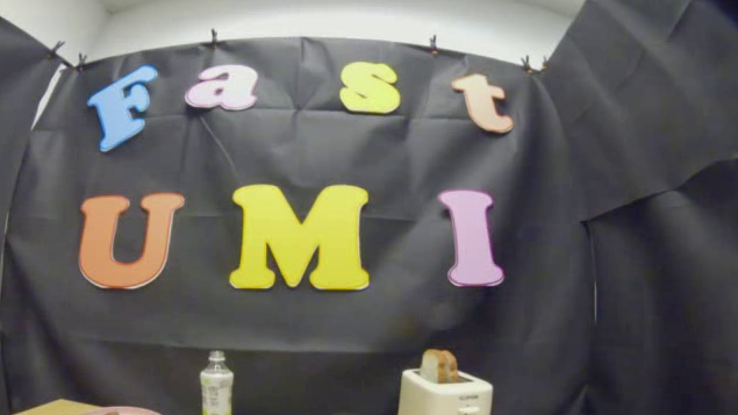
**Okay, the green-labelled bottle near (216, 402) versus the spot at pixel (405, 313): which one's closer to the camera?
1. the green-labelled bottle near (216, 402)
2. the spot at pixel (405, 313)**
1. the green-labelled bottle near (216, 402)

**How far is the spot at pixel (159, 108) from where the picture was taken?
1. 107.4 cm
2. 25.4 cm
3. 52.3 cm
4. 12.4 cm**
1. 107.4 cm

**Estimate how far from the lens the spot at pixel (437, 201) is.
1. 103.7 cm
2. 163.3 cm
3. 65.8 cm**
1. 103.7 cm

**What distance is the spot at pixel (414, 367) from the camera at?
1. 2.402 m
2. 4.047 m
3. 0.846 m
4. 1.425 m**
3. 0.846 m

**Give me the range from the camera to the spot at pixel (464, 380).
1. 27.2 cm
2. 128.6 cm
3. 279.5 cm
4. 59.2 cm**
4. 59.2 cm

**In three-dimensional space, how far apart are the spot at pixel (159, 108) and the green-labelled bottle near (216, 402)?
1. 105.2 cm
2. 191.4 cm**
1. 105.2 cm

